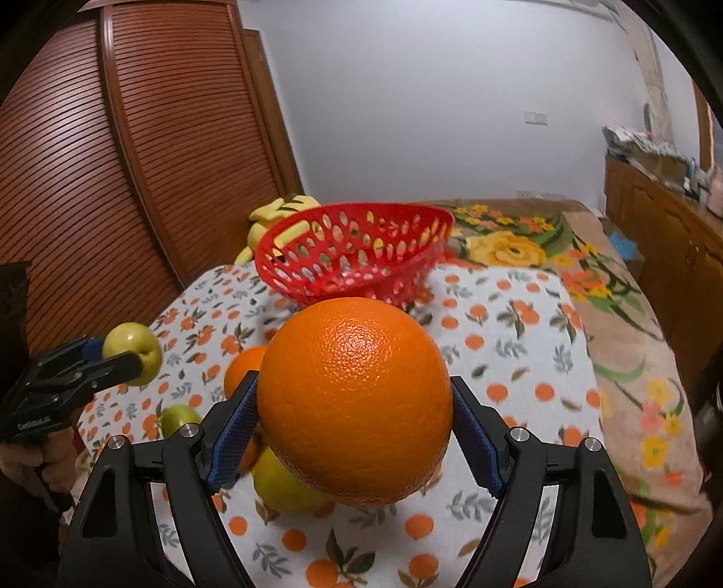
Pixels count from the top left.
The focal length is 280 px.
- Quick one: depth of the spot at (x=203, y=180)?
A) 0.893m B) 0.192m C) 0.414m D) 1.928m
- A
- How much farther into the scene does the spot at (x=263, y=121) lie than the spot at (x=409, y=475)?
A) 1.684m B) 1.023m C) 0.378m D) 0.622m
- B
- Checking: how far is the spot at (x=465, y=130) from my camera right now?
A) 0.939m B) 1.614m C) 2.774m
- B
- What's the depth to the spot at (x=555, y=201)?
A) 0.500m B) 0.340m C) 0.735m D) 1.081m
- D
